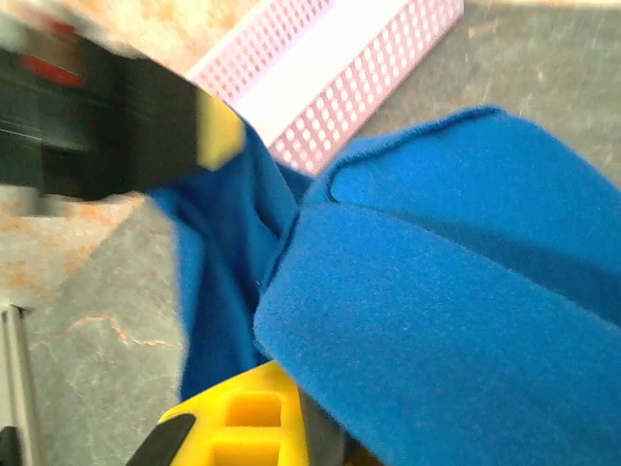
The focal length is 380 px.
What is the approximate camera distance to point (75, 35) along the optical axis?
4.80 inches

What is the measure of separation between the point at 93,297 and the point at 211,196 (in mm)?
385

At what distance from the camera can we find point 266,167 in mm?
203

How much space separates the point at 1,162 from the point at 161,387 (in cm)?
30.2

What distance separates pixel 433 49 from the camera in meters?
0.45

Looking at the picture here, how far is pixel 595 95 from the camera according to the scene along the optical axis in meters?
0.32

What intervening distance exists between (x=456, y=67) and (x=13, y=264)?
2.120 ft

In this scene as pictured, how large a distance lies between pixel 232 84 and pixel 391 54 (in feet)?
0.85

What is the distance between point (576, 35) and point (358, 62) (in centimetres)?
21.4

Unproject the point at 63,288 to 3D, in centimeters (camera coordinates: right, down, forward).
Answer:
(-35.3, 8.3, 52.8)

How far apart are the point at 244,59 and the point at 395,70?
0.25 m

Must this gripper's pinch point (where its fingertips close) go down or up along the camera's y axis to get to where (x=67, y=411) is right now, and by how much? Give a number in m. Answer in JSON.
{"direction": "down", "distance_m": 0.157}

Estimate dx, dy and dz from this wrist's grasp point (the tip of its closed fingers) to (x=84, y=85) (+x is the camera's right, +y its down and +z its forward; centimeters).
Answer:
(-7.7, -8.3, 3.2)

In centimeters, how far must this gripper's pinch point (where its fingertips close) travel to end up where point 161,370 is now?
33.2

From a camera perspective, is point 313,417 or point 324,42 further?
point 324,42

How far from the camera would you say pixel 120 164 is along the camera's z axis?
15.5 cm

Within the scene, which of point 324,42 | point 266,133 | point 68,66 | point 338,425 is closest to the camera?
point 338,425

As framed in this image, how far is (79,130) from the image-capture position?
0.412ft

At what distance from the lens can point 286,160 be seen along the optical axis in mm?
375

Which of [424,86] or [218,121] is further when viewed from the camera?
[424,86]

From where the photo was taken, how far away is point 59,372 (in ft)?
1.43

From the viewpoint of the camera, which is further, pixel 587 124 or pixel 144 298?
pixel 144 298

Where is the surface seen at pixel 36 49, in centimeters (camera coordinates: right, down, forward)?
(-8.6, -5.6, 11.7)

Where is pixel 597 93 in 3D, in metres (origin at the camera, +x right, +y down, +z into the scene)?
(0.243, -0.117, 0.322)

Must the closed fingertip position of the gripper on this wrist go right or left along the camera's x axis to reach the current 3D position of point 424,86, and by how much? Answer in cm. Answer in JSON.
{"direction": "right", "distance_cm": 12.2}

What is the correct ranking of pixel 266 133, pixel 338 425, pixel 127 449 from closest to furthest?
pixel 338 425
pixel 127 449
pixel 266 133

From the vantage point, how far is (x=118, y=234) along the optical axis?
538mm
